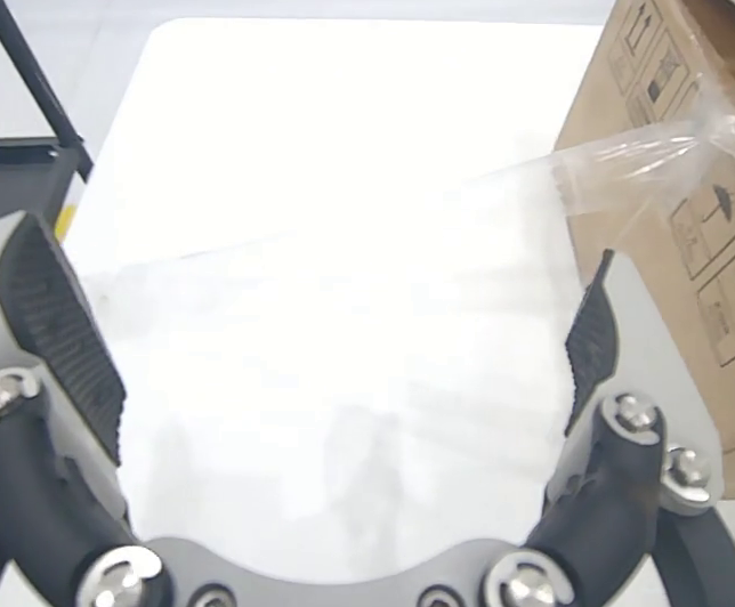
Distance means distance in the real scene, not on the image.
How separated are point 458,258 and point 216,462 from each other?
19.2cm

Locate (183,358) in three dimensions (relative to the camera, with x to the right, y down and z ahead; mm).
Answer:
(-109, 33, 324)

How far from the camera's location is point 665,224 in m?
0.251

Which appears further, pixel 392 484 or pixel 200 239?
pixel 200 239

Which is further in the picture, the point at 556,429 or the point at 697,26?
the point at 556,429

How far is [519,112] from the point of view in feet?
1.398

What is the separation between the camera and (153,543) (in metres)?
0.068

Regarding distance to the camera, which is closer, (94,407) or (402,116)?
(94,407)

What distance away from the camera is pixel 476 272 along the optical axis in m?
0.357

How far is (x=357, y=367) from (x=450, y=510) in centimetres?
8.8

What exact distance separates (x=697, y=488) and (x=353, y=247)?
0.951 feet

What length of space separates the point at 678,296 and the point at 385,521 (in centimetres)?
17.4

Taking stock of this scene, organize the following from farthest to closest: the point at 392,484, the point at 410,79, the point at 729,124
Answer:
the point at 410,79 > the point at 392,484 > the point at 729,124

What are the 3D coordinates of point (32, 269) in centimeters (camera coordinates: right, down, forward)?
(-6.2, -0.6, 9.6)

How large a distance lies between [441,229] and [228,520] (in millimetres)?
218

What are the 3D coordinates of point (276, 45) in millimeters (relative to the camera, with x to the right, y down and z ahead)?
(-80, -231, 459)

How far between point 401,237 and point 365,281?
0.041 m

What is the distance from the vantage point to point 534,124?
419 mm

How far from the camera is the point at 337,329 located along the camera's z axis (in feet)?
1.102

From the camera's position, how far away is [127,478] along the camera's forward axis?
292 millimetres

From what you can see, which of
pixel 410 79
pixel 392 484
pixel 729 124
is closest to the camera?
pixel 729 124

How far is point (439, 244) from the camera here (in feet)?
1.201

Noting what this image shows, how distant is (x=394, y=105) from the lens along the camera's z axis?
42.7 cm
